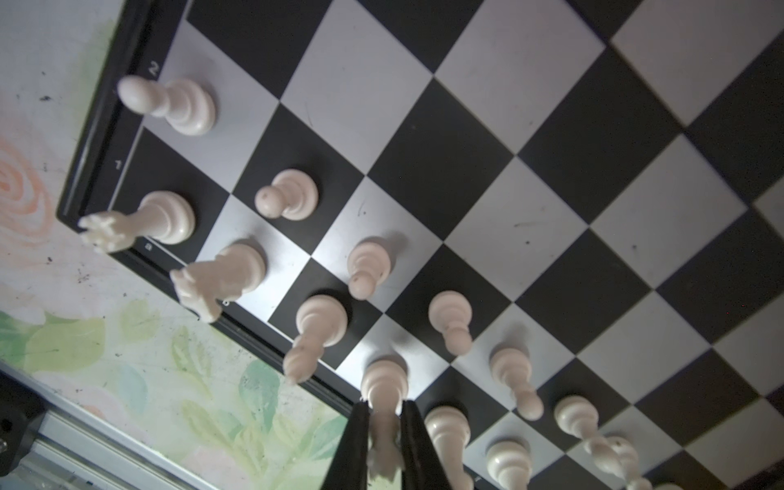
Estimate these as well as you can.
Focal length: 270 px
Query: Need the left-right offset of the black-and-silver chessboard at column 551, row 170 wrt the fingertips.
[a] 5.7cm left [b] 5.7cm right
Result: b
Query: How far does the hand need to go straight ahead to be even with the black-and-silver chessboard at column 551, row 170?
[a] 4.9cm [b] 2.0cm [c] 1.3cm [d] 3.1cm
Result: d
Query: Going by the picture from the wrist, should the gripper shift up or shift down to point at the black-and-silver chessboard at column 551, row 170?
[a] down [b] up
Result: b
